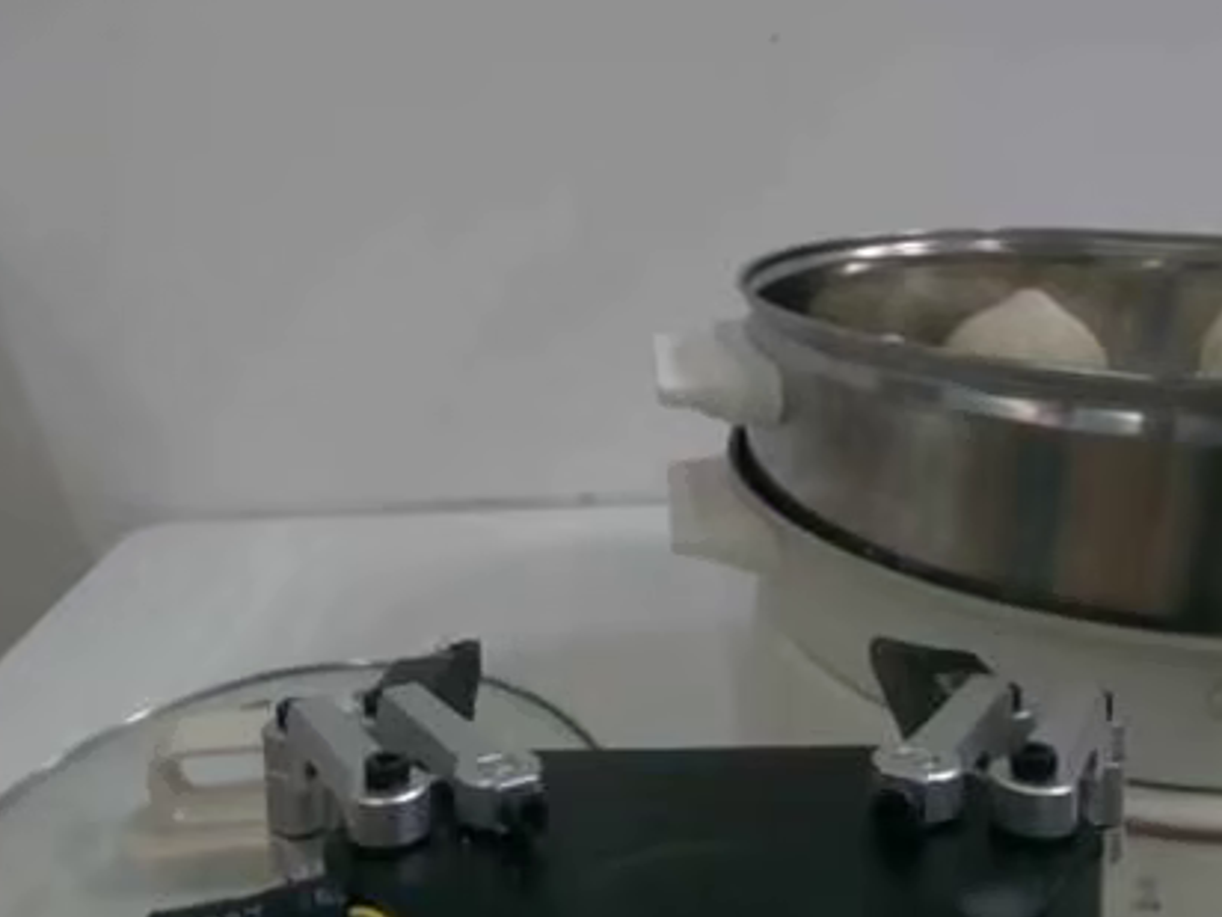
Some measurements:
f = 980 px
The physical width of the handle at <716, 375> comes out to 1.8 inches.
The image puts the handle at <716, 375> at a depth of 13.9 inches.
